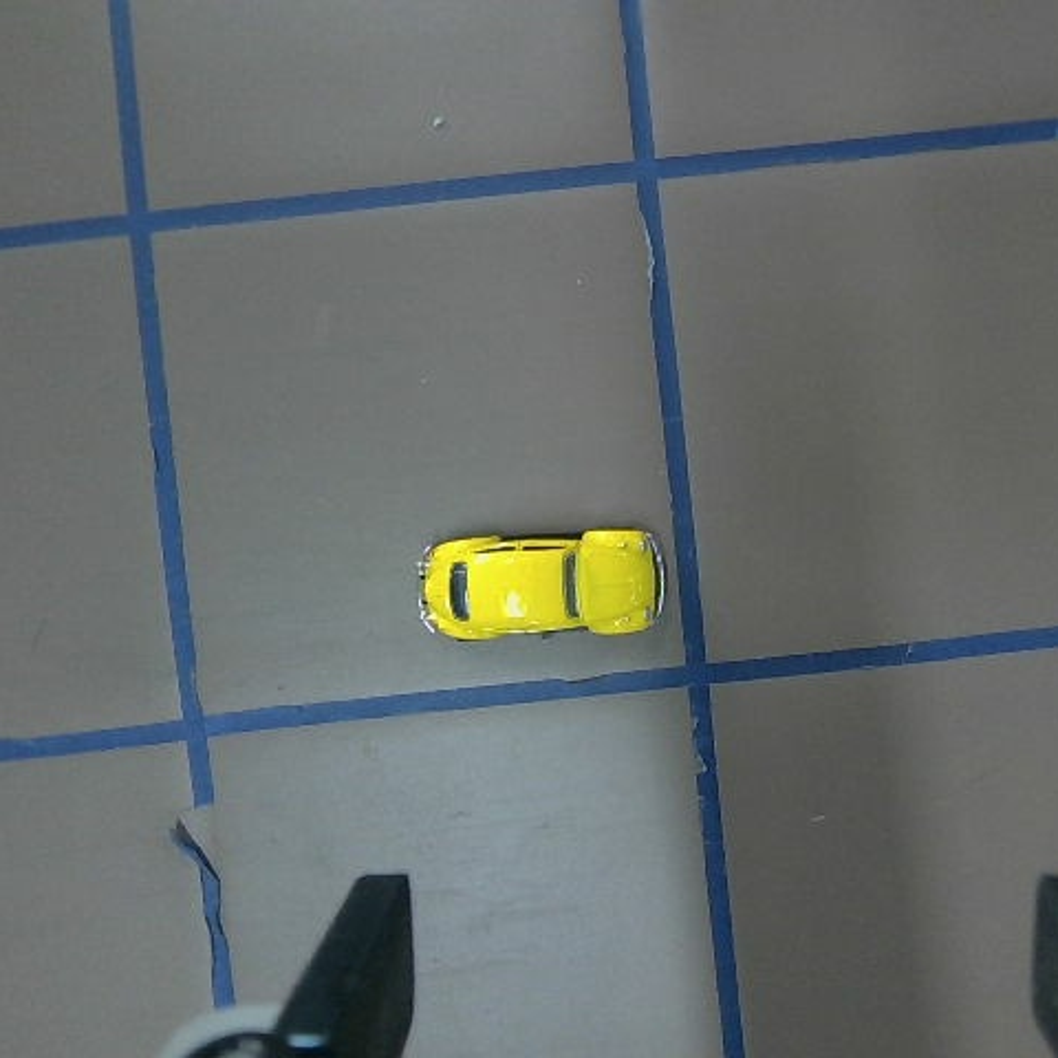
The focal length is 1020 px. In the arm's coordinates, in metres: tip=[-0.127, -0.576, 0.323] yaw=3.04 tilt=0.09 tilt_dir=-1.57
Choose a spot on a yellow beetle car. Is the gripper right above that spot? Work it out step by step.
Yellow beetle car: pixel (598, 583)
Going straight down, the gripper lands at: (670, 641)
Offset right in the image ≈ -0.033 m
Offset up in the image ≈ 0.030 m
Image right, in the arm's axes = (cos(yaw), sin(yaw)) = (cos(3.04), sin(3.04)) = (-0.995, 0.101)
Image up, in the arm's axes = (-sin(yaw), cos(yaw)) = (-0.101, -0.995)
Move = offset right · image right + offset up · image up = -0.033 · (-0.995, 0.101) + 0.030 · (-0.101, -0.995) = (0.030, -0.033) m
New position = tip + move = (-0.127, -0.576) + (0.030, -0.033) = (-0.097, -0.609) m
Length of the move = √(0.030² + (-0.033)²) = 0.045 m
Lined up (within 0.02 m)? 0.045 ≥ 0.02, so no
